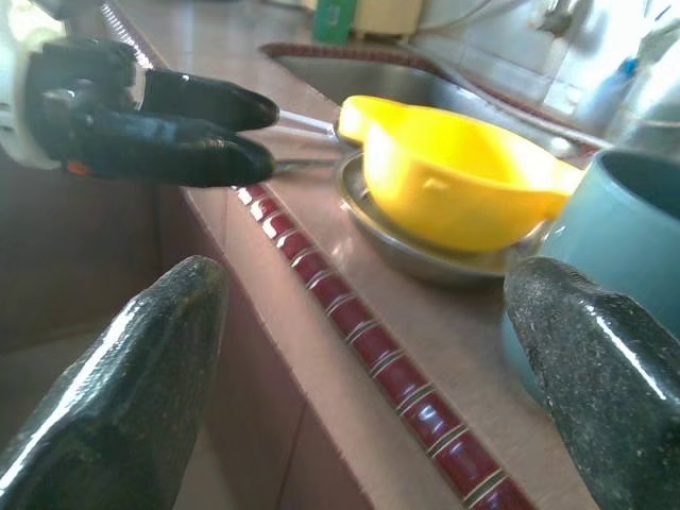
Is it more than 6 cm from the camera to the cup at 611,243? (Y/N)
Y.
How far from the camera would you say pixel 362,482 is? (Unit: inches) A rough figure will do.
8 in.
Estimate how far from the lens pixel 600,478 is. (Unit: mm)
68 mm.
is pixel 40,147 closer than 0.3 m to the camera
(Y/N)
Y.
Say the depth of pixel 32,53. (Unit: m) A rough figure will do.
0.18 m.
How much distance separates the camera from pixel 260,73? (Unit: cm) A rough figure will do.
51 cm.
